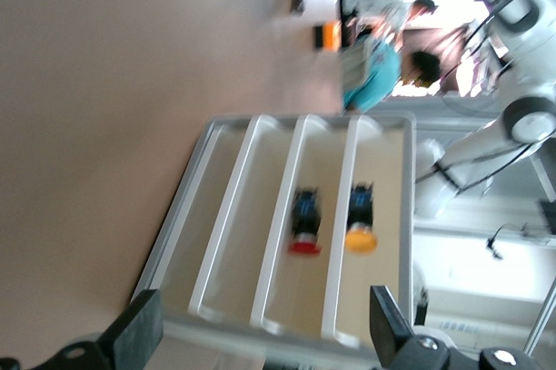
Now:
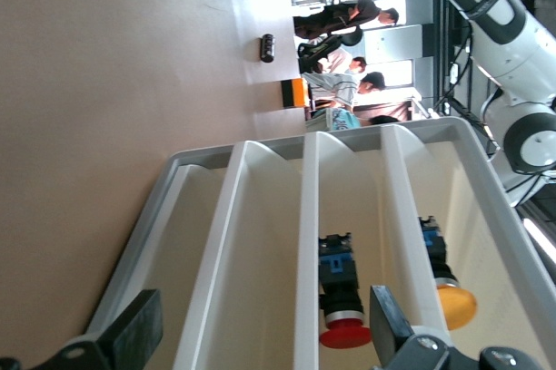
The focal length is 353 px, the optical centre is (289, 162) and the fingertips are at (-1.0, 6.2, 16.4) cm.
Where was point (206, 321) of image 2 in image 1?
[223, 234]
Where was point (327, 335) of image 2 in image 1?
[292, 249]
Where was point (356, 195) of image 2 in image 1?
[331, 160]
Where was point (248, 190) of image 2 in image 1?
[257, 152]
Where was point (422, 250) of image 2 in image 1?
[346, 208]
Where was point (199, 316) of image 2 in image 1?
[219, 231]
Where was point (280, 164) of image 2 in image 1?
[282, 132]
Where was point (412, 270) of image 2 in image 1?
[335, 220]
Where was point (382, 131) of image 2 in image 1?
[350, 121]
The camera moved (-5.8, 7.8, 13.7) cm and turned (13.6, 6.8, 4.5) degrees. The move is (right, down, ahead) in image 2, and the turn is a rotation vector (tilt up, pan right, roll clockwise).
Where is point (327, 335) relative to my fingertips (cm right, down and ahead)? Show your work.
Same point in image 1: (292, 249)
Lens distortion: small
Corrected for the turn = (292, 249) rotated by (-13.6, -6.8, -4.5) degrees = (259, 347)
Parallax in x = 259 - 327 = -68 px
Pixels from centre = 259 - 289 = -30 px
Depth = (focal length * move right - pixels from centre * move ahead) / parallax = (353 * (-5.8) - (-30) * 13.7) / (-68) = (-2047.4 - (-411)) / (-68) = -1636.4 / (-68) = 24.1 cm
Right of the camera = (x - centre x) * depth / focal length = (327 - 289) * 24.1 / 353 = 2.6 cm
Down from the camera = (y - centre y) * depth / focal length = (335 - 162) * 24.1 / 353 = 11.8 cm
Offset = (right, down, depth) - fingertips = (2.6, 11.8, 24.1) - (-1.0, 6.2, 16.4) = (3.6, 5.6, 7.7) cm
Would closing now pinch that exact spot? no
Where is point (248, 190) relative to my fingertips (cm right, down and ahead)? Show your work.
Same point in image 1: (257, 152)
Lens distortion: small
Corrected for the turn = (257, 152) rotated by (-13.6, -6.8, -4.5) degrees = (215, 242)
Parallax in y = 242 - 190 = 52 px
Pixels from centre = 242 - 162 = 80 px
Depth = (focal length * move down - pixels from centre * move ahead) / parallax = (353 * 7.8 - 80 * 13.7) / 52 = (2753.4 - 1096) / 52 = 1657.4 / 52 = 31.9 cm
Right of the camera = (x - centre x) * depth / focal length = (248 - 289) * 31.9 / 353 = -3.7 cm
Down from the camera = (y - centre y) * depth / focal length = (190 - 162) * 31.9 / 353 = 2.5 cm
Offset = (right, down, depth) - fingertips = (-3.7, 2.5, 31.9) - (-1.0, 6.2, 16.4) = (-2.7, -3.7, 15.5) cm
Would closing now pinch that exact spot? no
